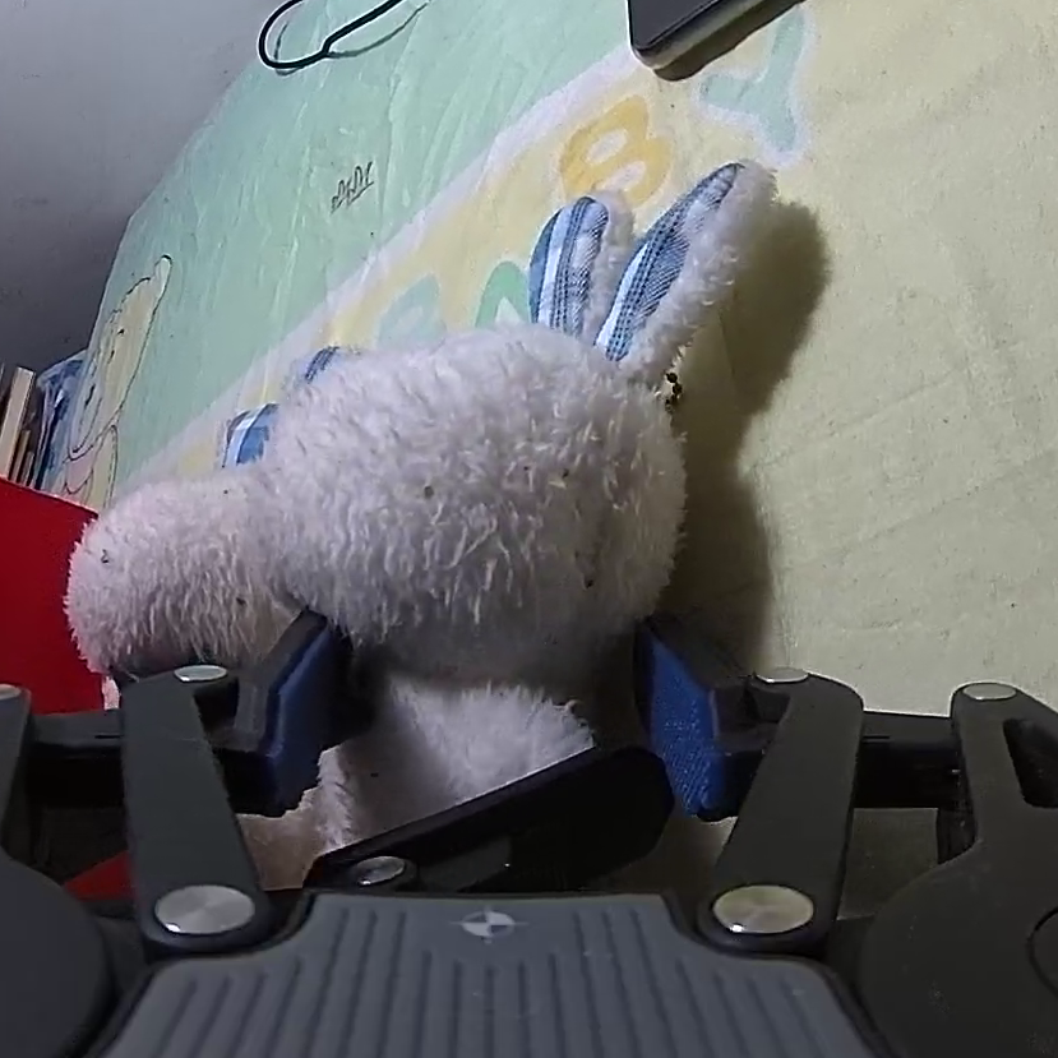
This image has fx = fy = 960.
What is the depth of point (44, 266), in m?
0.797
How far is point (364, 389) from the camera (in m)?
0.134
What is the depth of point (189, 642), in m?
0.217
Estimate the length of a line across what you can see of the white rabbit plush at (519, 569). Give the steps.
Physical size ≈ 5.6 cm
Edge pixels: (389, 351), (591, 691)
Apparent size = √((591 - 389)² + (691 - 351)²) = 395 px
